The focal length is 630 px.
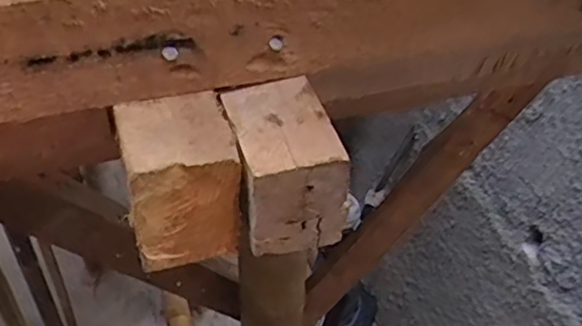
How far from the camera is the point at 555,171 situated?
7.235 feet

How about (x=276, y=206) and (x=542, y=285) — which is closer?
(x=276, y=206)

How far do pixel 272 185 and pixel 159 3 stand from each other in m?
0.093

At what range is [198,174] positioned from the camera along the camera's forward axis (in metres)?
0.275

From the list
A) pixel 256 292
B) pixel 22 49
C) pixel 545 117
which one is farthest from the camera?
pixel 545 117

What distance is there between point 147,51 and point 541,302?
2437 mm

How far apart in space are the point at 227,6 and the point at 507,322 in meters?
2.643

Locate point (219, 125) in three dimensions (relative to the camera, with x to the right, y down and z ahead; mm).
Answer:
(-33, -17, 292)

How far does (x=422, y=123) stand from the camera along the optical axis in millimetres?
2830

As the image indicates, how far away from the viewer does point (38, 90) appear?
0.276m

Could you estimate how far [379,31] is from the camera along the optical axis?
32.7cm

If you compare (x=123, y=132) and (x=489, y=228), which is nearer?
(x=123, y=132)

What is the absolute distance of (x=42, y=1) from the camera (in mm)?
251

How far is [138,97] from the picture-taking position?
297 millimetres

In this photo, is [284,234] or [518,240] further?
[518,240]

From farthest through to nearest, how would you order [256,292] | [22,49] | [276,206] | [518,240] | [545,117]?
[518,240] > [545,117] > [256,292] > [276,206] > [22,49]

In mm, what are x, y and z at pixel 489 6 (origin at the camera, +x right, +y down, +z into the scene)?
(107, -84, 340)

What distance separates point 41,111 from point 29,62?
0.085 ft

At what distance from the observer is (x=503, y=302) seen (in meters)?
2.657

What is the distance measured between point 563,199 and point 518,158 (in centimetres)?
26.1

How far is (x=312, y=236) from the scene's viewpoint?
0.323m

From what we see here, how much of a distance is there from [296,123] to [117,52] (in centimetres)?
8.8

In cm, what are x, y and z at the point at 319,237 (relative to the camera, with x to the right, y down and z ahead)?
(1.5, 3.9, 32.4)
